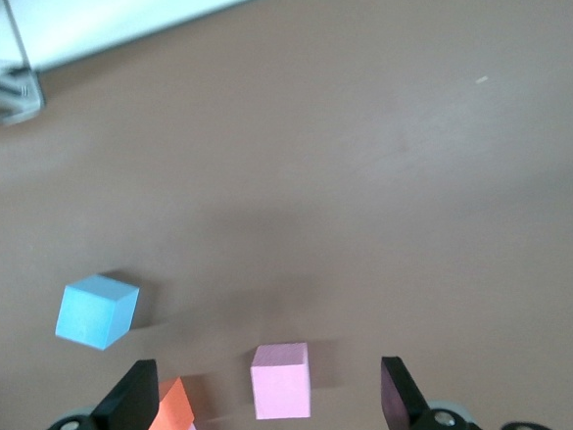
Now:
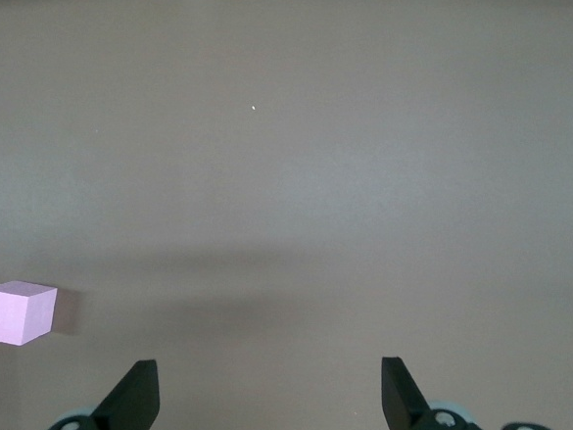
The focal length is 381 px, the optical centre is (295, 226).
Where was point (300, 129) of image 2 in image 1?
[545, 90]
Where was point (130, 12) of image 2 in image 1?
[307, 7]
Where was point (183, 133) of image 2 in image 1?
[406, 133]
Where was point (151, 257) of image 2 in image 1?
[403, 283]
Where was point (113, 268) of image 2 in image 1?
[362, 306]
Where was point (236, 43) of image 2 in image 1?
[443, 7]
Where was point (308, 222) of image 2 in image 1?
out of view
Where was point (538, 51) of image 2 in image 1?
out of view
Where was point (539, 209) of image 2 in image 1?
out of view
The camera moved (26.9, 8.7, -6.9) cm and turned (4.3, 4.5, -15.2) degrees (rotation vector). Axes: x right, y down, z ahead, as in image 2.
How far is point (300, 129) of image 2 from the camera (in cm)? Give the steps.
Match in image 1: (545, 90)
Lens distortion: small
With the camera's turn undone = (545, 90) rotated by (-4.3, -4.5, 15.2) degrees = (522, 188)
Disparity in x = 522 − 300 = 222 px
Pixels from centre = 522 − 295 = 227 px
Depth = (focal length × move right − pixels from centre × move ahead) / disparity = (381 × 26.9 − 227 × (-6.9)) / 222 = (10248.9 − (-1566.3)) / 222 = 11815.2 / 222 = 53.2 cm
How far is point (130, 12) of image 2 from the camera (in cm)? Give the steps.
Match in image 1: (307, 7)
Lens distortion: small
With the camera's turn undone = (307, 7) rotated by (-4.3, -4.5, 15.2) degrees = (328, 51)
Disparity in x = 328 − 130 = 198 px
Pixels from centre = 328 − 295 = 33 px
Depth = (focal length × move right − pixels from centre × move ahead) / disparity = (381 × 26.9 − 33 × (-6.9)) / 198 = (10248.9 − (-227.7)) / 198 = 10476.6 / 198 = 52.9 cm
